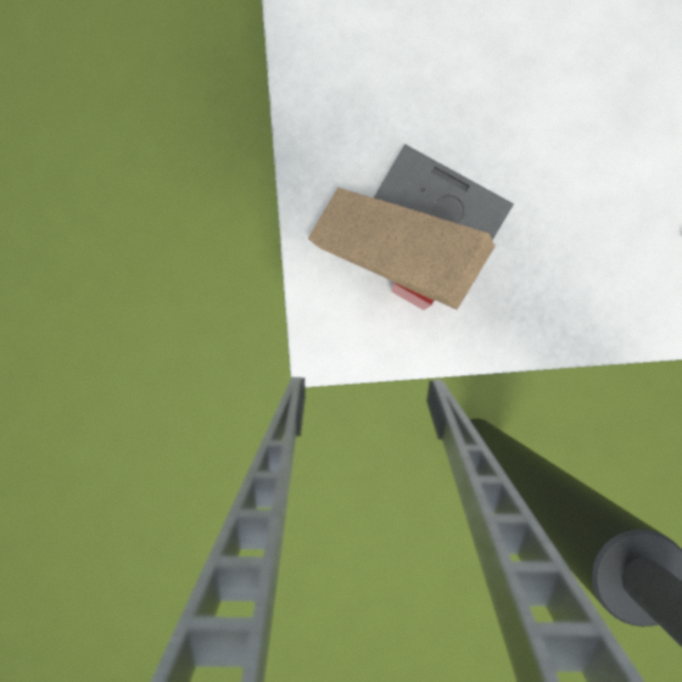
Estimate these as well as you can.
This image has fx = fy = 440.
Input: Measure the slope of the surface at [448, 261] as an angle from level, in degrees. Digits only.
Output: 34
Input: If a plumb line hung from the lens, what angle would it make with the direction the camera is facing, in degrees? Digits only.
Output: 4
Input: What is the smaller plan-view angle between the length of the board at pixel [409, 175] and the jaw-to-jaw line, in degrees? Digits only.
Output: 29
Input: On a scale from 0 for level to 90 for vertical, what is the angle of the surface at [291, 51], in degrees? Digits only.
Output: 0
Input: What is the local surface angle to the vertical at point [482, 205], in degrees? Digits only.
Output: 90
